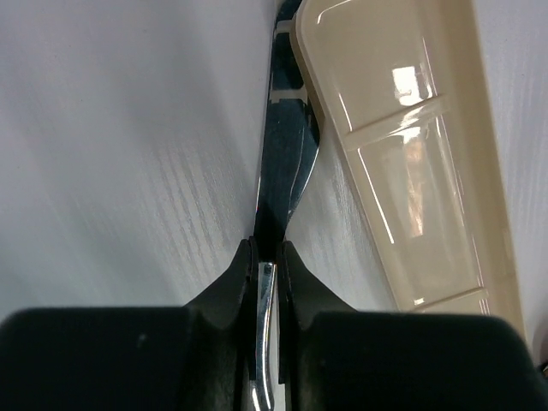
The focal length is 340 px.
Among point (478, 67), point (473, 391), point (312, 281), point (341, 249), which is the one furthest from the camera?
point (341, 249)

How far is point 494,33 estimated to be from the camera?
4.50 inches

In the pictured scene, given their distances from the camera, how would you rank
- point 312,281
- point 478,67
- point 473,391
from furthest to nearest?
point 478,67 > point 312,281 > point 473,391

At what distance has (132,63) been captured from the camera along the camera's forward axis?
119mm

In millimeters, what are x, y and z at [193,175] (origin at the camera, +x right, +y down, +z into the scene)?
(-33, -13, 137)

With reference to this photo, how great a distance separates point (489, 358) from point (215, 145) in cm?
11.6

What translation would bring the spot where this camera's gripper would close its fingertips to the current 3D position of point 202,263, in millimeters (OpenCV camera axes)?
(-30, 8, 6)

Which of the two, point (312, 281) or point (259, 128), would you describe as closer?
point (312, 281)

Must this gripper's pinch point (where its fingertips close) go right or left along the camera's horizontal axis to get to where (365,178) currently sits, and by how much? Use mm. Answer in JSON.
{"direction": "right", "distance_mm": 40}

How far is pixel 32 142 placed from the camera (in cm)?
13.1

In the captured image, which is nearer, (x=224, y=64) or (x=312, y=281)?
(x=312, y=281)

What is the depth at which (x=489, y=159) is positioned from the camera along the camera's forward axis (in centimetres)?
13.3

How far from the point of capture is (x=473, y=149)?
131mm

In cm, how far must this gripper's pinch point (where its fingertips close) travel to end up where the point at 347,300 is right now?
4.9

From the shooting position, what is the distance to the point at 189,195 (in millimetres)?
141

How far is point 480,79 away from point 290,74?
6.9cm

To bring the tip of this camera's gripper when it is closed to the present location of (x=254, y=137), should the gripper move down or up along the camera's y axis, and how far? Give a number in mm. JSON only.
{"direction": "up", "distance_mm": 45}

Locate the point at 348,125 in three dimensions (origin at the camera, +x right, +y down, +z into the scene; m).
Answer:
(0.027, -0.030, 0.123)

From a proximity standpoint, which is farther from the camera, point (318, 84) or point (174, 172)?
point (174, 172)

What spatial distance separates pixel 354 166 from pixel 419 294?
75 millimetres

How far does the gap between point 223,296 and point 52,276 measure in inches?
4.67

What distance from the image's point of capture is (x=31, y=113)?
12.7cm

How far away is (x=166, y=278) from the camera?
159 mm

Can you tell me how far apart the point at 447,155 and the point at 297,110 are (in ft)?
0.207

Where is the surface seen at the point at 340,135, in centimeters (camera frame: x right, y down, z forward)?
(2.4, -2.7, 12.5)

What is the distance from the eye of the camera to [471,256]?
152 mm

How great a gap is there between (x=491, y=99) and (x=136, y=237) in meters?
0.154
